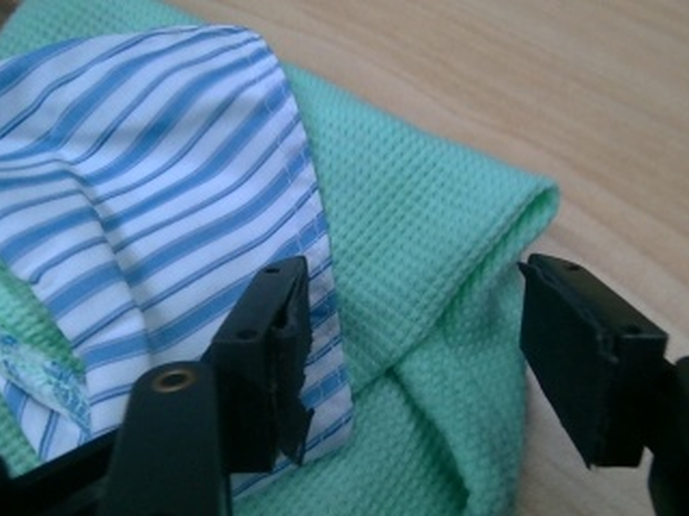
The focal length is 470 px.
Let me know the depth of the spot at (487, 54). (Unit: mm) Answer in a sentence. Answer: From where the picture was taken, the spot at (487, 54) is about 159 mm away.
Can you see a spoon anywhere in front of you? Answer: No, there's no spoon.
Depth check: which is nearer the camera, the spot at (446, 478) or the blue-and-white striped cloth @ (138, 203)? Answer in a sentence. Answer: Comparing how far the spot at (446, 478) and the blue-and-white striped cloth @ (138, 203) are from the camera, the nearer is the spot at (446, 478).
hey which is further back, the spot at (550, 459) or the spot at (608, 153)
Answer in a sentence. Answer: Given the spot at (550, 459) and the spot at (608, 153), the farther one from the lens is the spot at (608, 153).
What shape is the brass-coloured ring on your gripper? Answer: It's round.
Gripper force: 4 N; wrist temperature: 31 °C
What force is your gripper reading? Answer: 4 N.
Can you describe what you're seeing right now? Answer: I see a blue-and-white striped cloth lying on a folded mint-green textured cloth on a pale wood-grain surface, with my black gripper fingers in front.
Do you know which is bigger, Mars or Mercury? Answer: Mars is bigger than Mercury.
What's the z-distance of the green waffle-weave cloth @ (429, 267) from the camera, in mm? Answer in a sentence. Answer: The distance from the camera to the green waffle-weave cloth @ (429, 267) is 105 mm.
